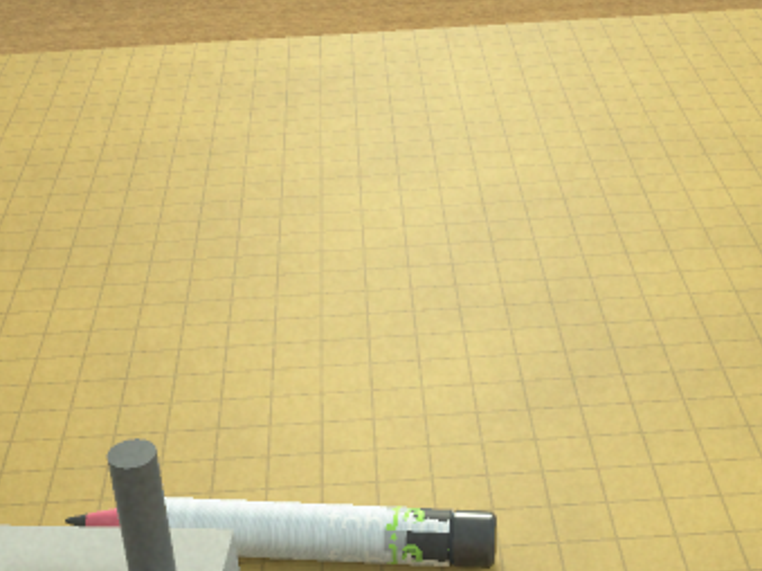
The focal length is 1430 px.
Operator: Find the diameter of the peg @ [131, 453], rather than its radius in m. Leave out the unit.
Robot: 0.009
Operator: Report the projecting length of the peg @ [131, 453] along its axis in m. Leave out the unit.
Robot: 0.032
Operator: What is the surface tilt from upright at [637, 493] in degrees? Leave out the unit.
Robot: 90
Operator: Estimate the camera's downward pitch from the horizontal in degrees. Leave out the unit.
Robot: 29
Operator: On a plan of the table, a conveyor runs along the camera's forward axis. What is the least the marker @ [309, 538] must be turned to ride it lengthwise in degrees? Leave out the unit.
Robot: 81
